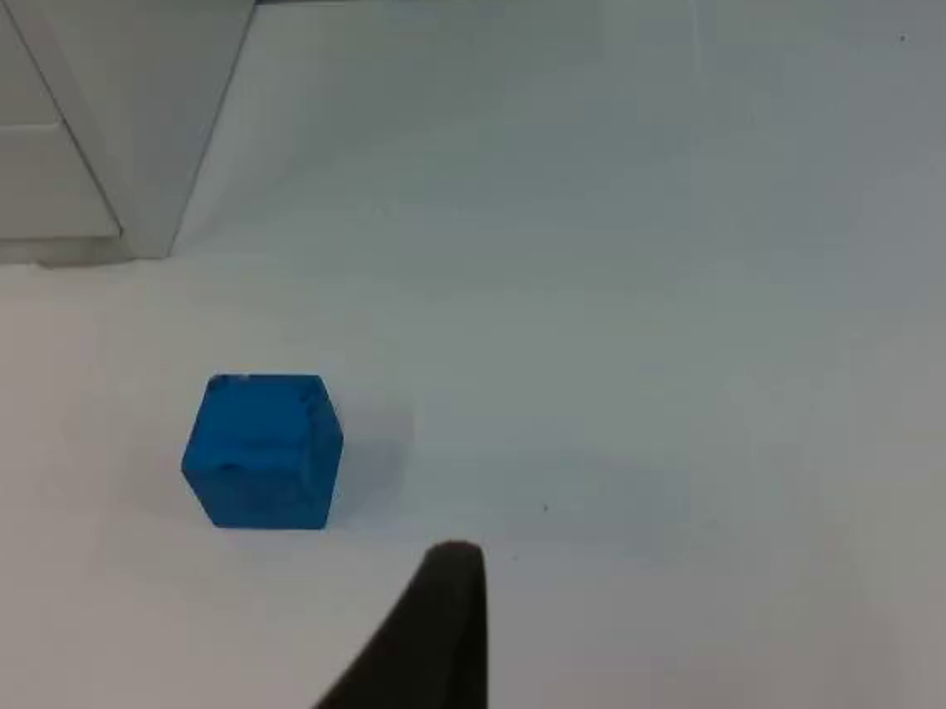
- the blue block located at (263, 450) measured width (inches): 2.8
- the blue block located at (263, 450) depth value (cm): 41.9
